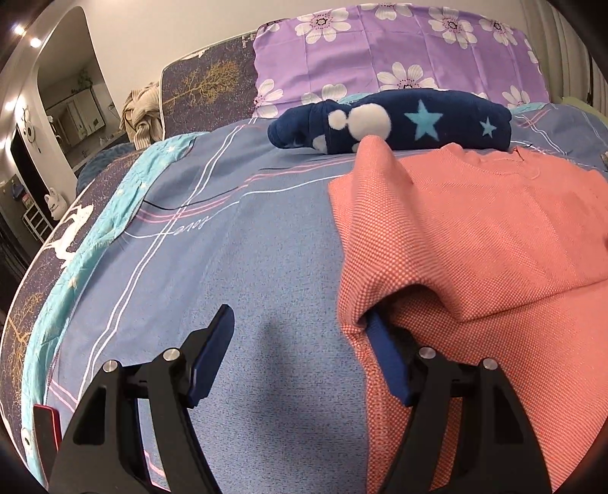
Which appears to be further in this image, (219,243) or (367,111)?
(367,111)

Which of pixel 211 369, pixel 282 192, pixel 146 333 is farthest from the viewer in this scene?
pixel 282 192

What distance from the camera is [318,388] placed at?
3.92 inches

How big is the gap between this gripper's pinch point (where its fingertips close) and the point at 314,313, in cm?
0.9

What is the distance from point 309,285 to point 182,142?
1.793ft

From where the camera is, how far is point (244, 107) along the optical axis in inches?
31.35

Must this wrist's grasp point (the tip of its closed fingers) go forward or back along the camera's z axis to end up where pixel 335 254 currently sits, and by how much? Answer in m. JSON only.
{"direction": "forward", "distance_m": 0.029}

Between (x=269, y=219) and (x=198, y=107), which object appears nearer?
(x=269, y=219)

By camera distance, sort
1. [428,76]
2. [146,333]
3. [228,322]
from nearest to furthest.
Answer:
1. [228,322]
2. [146,333]
3. [428,76]

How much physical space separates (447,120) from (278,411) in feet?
1.136

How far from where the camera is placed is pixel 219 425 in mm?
96

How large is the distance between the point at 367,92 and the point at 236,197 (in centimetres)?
72.8

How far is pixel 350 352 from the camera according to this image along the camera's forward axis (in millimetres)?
107

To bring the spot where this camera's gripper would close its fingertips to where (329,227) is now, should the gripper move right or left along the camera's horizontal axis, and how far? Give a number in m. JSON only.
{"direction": "right", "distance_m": 0.022}

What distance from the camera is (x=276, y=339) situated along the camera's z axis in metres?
0.127

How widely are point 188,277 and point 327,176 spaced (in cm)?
17.8

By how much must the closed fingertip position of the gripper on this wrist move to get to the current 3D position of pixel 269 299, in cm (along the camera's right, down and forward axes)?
(-2.0, -0.1, 2.0)

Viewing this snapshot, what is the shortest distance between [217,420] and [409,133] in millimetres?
354

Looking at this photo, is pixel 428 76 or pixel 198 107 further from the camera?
pixel 198 107

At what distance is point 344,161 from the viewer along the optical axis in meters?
0.263

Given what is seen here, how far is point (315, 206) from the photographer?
0.208 meters

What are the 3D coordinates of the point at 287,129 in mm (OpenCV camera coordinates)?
(-20, -176, 318)

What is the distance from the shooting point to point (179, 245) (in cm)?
27.5

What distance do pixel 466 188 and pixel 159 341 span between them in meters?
0.295

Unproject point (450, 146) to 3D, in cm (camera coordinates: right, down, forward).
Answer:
(16.9, -11.4, 20.6)

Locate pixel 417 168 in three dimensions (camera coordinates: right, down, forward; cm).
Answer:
(11.5, -7.8, 20.1)

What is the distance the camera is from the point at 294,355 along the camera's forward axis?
0.117 metres
